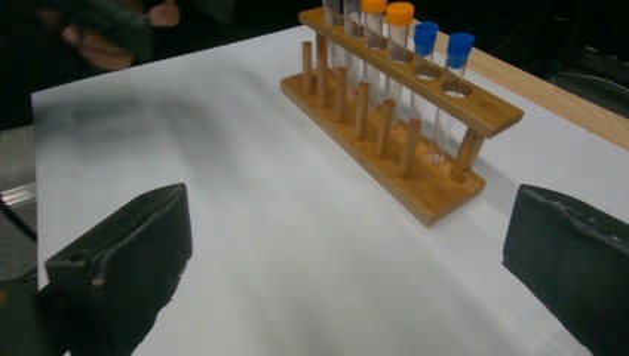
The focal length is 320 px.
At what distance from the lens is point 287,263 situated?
237 mm

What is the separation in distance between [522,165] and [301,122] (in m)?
0.222

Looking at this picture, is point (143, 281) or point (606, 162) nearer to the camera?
point (143, 281)

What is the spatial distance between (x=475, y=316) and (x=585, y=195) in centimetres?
16.6

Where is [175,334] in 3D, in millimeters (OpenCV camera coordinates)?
(-87, 99, 203)

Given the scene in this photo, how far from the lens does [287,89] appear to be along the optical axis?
37.5 centimetres

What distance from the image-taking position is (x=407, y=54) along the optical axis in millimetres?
272

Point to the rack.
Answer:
(401, 125)

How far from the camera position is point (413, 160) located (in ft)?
0.942

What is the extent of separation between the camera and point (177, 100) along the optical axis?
0.382 metres

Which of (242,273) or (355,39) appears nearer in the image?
(242,273)

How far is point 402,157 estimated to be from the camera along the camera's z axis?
0.257 metres

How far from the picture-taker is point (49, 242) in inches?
9.90

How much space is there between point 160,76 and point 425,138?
33.9 cm

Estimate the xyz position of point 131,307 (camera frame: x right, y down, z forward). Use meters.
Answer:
(-0.035, 0.025, 0.061)

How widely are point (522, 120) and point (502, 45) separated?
1232 mm

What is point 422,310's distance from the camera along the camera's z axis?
0.212 meters

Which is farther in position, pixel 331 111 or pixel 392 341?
pixel 331 111
